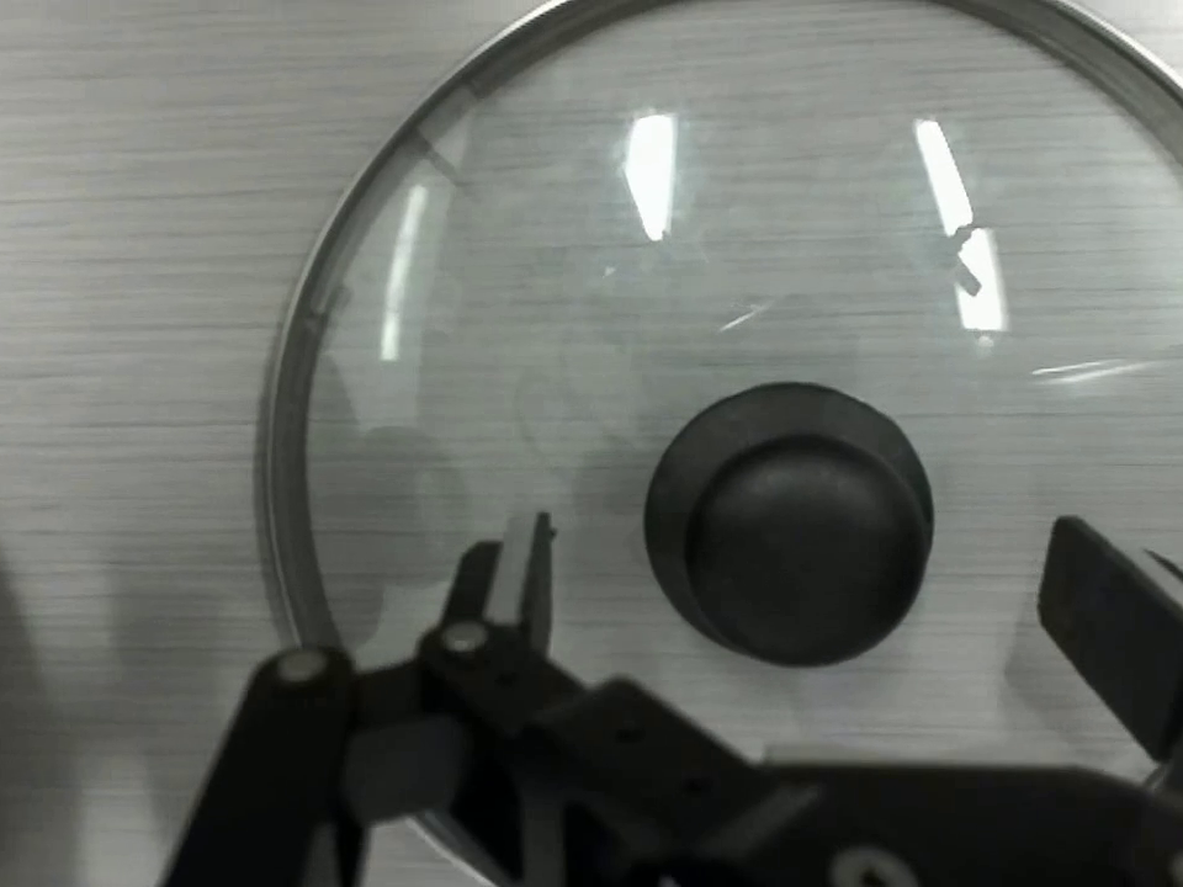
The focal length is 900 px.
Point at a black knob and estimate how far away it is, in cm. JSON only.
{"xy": [789, 506], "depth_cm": 17.1}
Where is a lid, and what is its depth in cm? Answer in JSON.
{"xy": [822, 272], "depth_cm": 21.7}
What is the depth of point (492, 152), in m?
0.217
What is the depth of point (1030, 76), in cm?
20.6
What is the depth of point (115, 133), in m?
0.224
